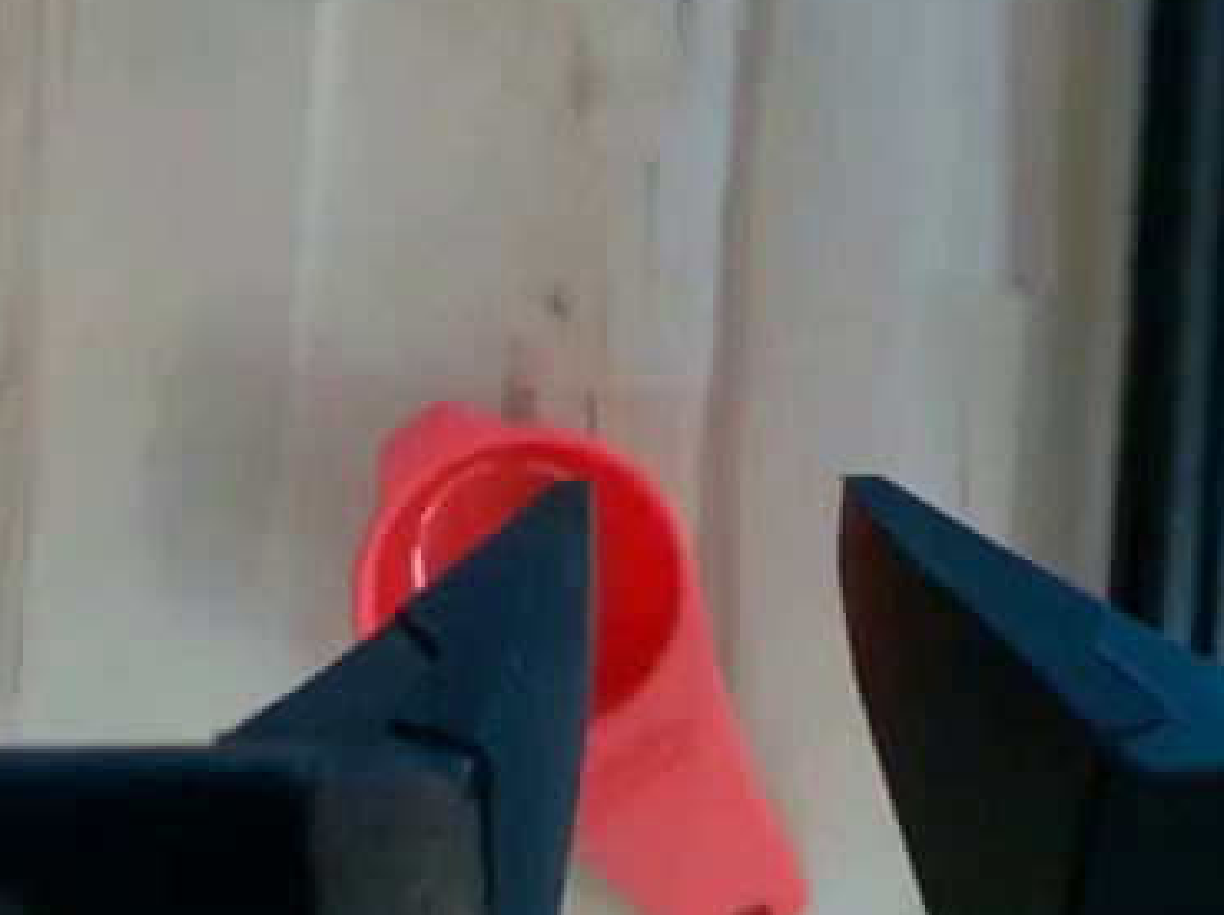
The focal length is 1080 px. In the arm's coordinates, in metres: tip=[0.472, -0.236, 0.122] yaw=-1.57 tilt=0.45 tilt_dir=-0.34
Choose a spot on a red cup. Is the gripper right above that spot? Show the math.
Red cup: at (684, 843)
Where the gripper would land: (588, 460)
Offset right in the picture ≈ 0.017 m
Offset up in the picture ≈ -0.074 m
Picture right, in the arm's axes = (cos(yaw), sin(yaw)) = (cos(-1.57), sin(-1.57)) = (0.001, -1.000)
Picture up, in the arm's axes = (-sin(yaw), cos(yaw)) = (1.000, 0.001)
Move = offset right * picture right + offset up * picture up = 0.017 * (0.001, -1.000) + (-0.074) * (1.000, 0.001) = (-0.074, -0.017) m
New position = tip + move = (0.472, -0.236) + (-0.074, -0.017) = (0.398, -0.253) m
Length of the move = sqrt((-0.074)^2 + (-0.017)^2) = 0.076 m
Lined up (within 0.02 m)? 0.076 >= 0.02, so no
